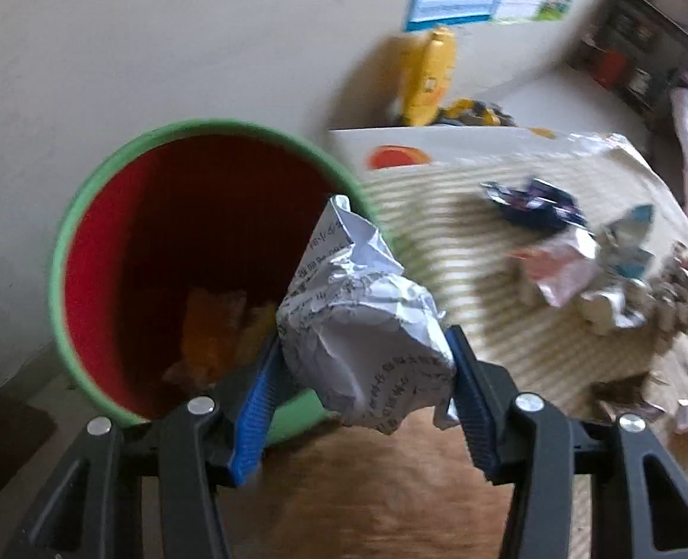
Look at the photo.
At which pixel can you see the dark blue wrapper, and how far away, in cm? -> (533, 203), 28.3 cm
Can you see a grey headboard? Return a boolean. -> False
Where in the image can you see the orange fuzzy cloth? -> (400, 510)
